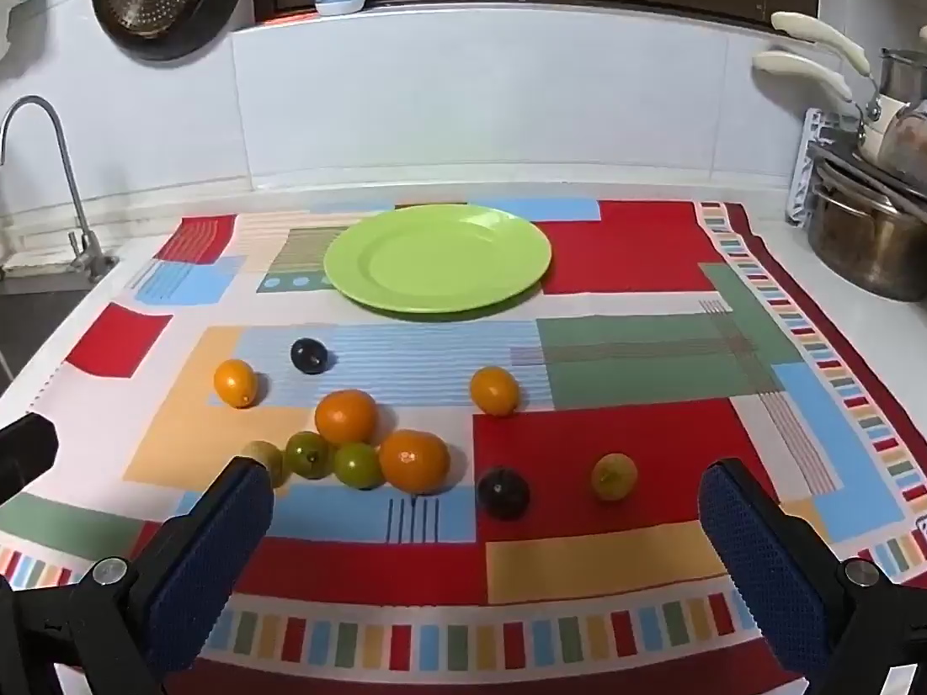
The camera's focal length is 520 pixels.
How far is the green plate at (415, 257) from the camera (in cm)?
50.2
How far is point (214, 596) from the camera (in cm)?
7.2
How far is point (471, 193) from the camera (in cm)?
60.3
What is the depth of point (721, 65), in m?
0.533
